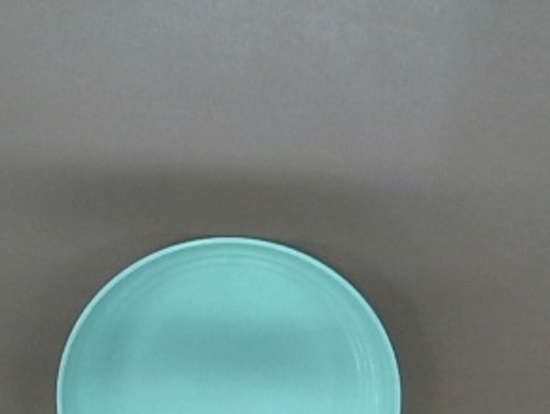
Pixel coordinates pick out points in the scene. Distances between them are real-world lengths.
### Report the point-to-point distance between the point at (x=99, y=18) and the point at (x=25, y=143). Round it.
Around 8 centimeters.

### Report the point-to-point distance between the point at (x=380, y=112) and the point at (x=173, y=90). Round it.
Around 12 centimeters.

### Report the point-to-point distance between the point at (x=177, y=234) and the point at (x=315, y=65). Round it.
Around 12 centimeters.

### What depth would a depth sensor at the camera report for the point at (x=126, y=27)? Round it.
Around 41 centimeters.

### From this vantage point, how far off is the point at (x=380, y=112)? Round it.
Around 42 centimeters.

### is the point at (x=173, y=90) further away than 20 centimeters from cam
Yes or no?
Yes.

